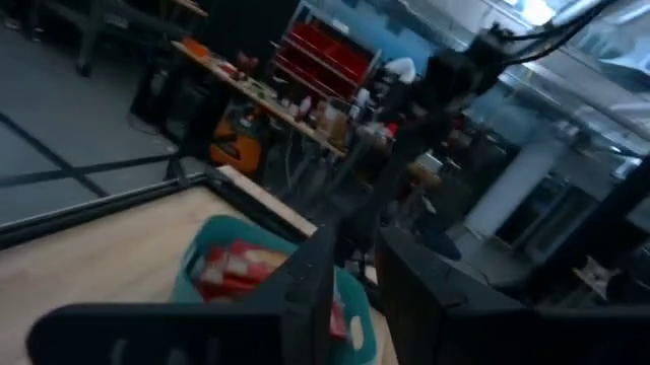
Camera distance of the spot at pixel (189, 42)?
=> About 3.24 metres from the camera.
Camera distance of the spot at pixel (238, 238)?
=> About 0.51 metres from the camera.
Camera distance of the spot at pixel (149, 14)?
=> About 3.49 metres from the camera.
Camera distance of the spot at pixel (526, 245)?
=> About 4.68 metres from the camera.
